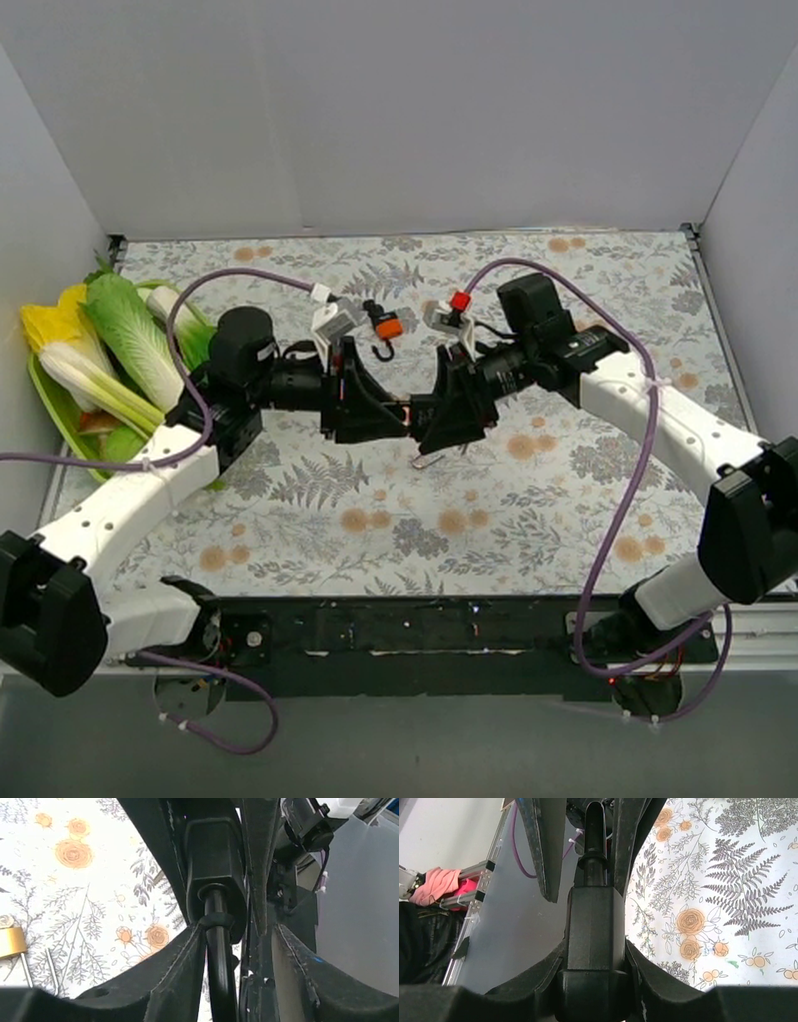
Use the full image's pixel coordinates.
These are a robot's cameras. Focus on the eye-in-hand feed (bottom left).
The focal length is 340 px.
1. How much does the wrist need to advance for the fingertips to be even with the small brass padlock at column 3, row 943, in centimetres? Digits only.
7.7
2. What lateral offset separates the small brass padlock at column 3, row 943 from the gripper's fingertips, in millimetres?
left by 221
